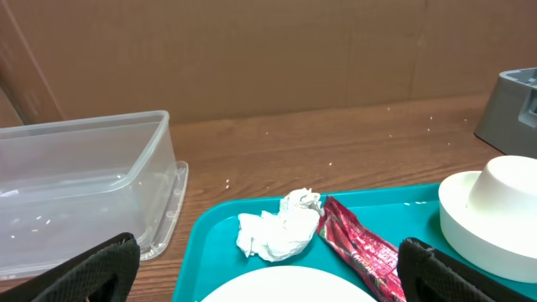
1. If this image were split down the middle into two tiles, which tile would lack the red snack wrapper, right or left?
left
2. A person stands in front of the camera, facing it. Which of their hands, left or right, is farther from the red snack wrapper?
right
